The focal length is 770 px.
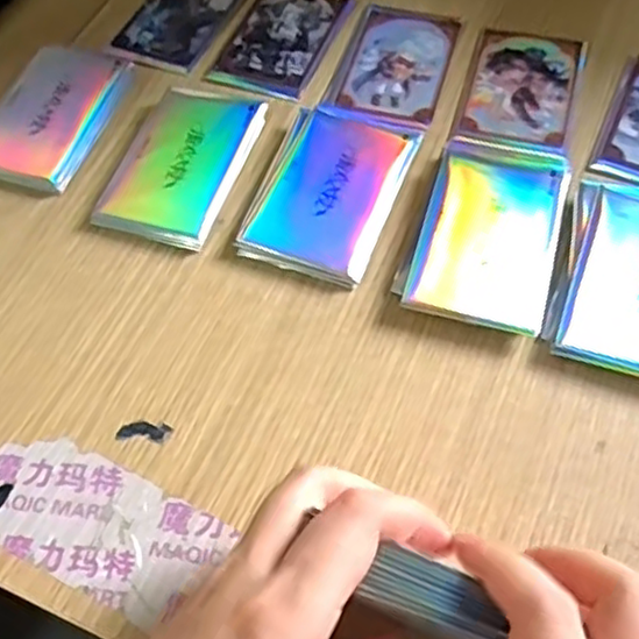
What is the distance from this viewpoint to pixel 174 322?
0.35 m

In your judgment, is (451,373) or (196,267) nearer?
(451,373)

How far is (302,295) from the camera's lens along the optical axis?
1.172 feet

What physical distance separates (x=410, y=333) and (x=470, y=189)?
0.270ft

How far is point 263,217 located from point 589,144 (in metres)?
0.17

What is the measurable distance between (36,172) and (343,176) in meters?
0.16

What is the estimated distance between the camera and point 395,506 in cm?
23.3

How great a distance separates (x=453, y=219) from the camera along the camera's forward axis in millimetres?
368

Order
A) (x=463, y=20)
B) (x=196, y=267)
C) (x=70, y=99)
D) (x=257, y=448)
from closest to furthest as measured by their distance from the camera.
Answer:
1. (x=257, y=448)
2. (x=196, y=267)
3. (x=70, y=99)
4. (x=463, y=20)

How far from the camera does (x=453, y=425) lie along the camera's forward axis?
0.32 metres

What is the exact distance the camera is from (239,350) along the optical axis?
0.34 meters

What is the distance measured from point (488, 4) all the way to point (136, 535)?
37.2 cm

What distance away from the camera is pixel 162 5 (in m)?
0.48

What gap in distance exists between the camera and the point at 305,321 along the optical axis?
0.35 m

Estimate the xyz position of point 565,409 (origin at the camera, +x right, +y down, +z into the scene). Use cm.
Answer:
(10.1, 3.7, 32.4)

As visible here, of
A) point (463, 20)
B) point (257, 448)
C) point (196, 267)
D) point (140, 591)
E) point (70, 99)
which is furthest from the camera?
point (463, 20)

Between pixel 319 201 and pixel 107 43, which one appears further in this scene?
pixel 107 43

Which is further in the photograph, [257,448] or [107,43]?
[107,43]

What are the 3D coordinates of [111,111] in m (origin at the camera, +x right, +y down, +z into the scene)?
(-0.115, -0.115, 0.425)

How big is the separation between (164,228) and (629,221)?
0.721 feet

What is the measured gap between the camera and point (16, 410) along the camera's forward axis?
32.7cm

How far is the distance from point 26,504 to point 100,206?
156mm

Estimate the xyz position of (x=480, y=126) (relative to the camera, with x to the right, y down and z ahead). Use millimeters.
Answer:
(84, -101, 414)
